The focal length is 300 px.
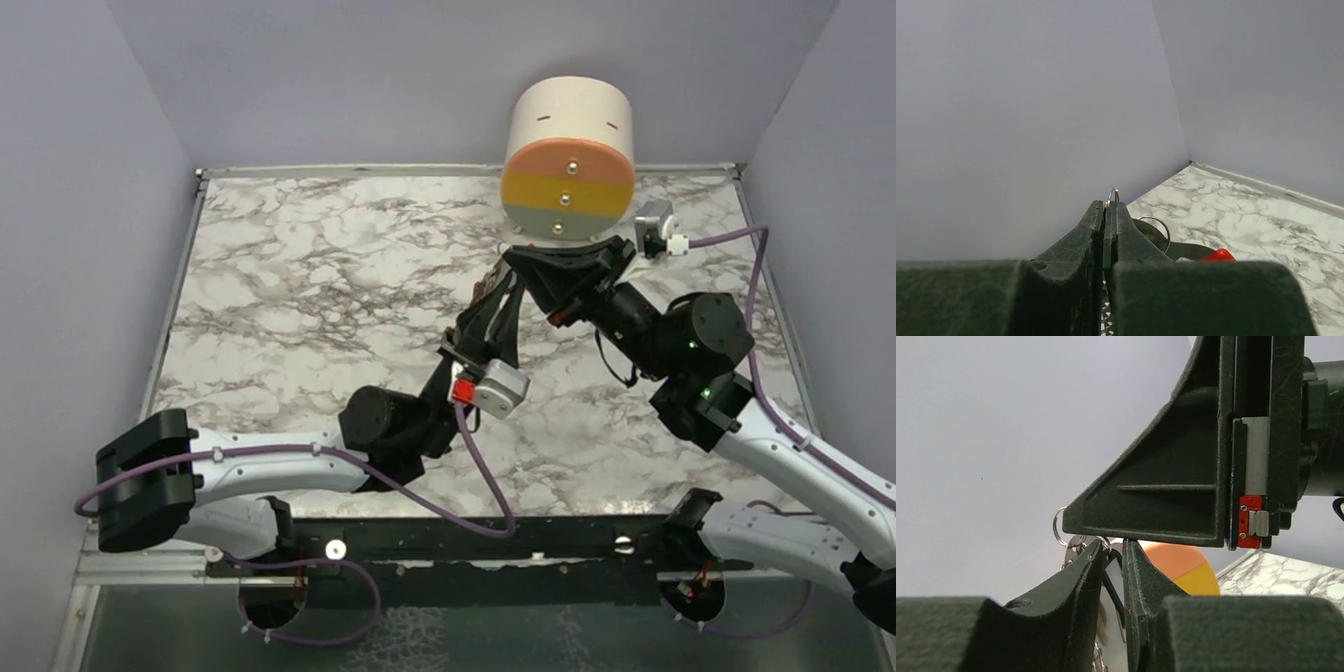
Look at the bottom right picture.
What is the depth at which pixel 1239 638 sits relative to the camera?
0.030 meters

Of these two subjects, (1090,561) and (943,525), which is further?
(943,525)

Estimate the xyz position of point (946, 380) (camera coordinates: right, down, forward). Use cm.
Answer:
(-33.2, -23.7, 58.6)

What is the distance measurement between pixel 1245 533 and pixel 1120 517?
0.192 feet

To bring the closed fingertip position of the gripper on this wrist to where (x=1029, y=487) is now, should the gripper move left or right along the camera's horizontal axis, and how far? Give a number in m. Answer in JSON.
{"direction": "left", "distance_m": 0.193}

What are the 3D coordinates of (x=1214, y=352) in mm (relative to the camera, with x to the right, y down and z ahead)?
(39, -63, 125)

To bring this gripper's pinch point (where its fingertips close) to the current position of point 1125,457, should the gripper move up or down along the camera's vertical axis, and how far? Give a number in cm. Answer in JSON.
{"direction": "up", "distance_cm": 4.2}

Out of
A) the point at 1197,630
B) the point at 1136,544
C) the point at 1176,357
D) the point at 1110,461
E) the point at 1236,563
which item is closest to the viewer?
the point at 1197,630

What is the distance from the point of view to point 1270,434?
0.338ft

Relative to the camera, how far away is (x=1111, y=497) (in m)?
0.148

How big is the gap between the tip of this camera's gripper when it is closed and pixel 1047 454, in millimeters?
559

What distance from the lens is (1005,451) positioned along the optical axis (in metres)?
0.637

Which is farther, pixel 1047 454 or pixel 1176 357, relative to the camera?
pixel 1176 357

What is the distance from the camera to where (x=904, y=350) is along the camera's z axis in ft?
1.833

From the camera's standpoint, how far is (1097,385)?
2.302 ft

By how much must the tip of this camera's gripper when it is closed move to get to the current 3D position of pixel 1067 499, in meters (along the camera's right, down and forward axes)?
(-0.117, -0.032, 0.546)

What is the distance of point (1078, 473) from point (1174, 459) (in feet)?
1.899

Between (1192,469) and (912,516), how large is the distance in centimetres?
62.4

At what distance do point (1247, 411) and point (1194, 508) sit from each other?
4.5cm

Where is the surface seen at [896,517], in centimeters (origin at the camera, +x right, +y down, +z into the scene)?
(-42.2, 2.6, 57.6)

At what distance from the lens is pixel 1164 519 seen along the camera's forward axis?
5.43 inches

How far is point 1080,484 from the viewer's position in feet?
2.310

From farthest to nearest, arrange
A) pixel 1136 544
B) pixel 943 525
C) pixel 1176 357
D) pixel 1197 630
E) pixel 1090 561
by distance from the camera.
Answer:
1. pixel 1176 357
2. pixel 943 525
3. pixel 1136 544
4. pixel 1090 561
5. pixel 1197 630

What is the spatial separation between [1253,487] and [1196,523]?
3.0 centimetres

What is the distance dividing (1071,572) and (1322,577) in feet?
2.446

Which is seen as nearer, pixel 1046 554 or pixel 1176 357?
pixel 1046 554

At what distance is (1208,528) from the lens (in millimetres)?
129
